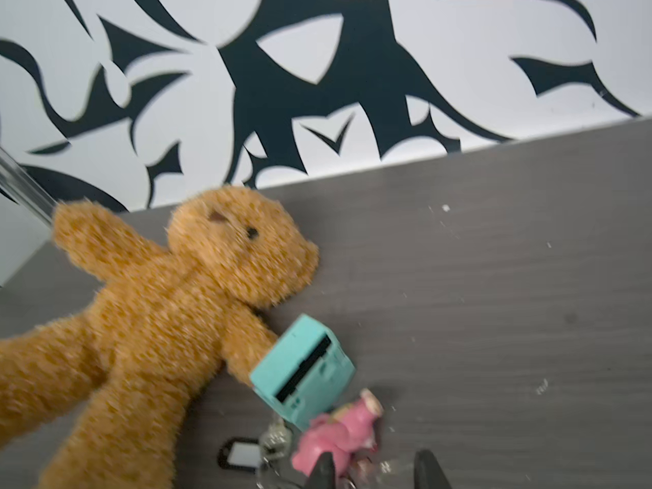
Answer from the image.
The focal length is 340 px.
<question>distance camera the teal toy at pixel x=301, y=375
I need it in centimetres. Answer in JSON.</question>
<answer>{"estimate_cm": 24.4}</answer>
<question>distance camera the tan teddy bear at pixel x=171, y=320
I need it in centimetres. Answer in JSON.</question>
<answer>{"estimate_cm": 28.2}</answer>
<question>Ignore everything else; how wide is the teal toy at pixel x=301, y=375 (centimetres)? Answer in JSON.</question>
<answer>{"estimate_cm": 6.6}</answer>
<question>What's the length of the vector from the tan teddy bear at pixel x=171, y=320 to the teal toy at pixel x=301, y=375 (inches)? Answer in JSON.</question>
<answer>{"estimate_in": 4.9}</answer>
